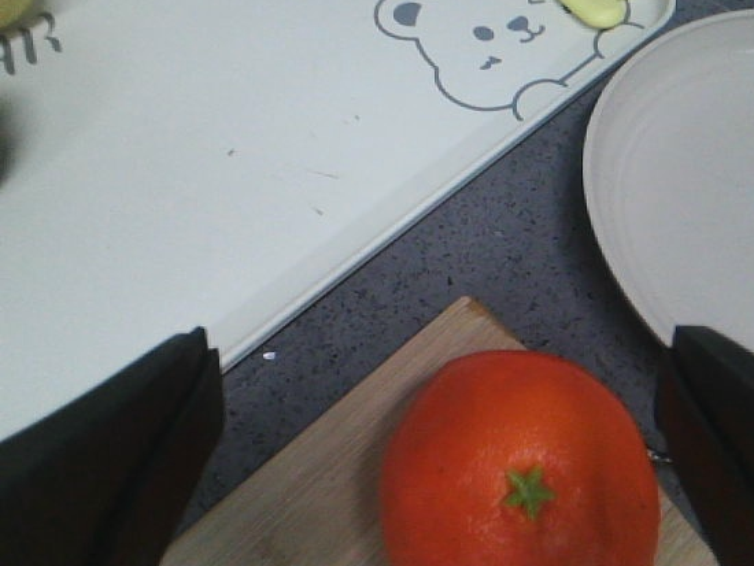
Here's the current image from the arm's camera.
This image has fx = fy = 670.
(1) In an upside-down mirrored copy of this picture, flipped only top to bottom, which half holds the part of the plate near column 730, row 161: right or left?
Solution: right
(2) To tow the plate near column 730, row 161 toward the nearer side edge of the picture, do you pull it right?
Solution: yes
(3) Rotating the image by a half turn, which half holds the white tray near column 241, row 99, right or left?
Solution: right
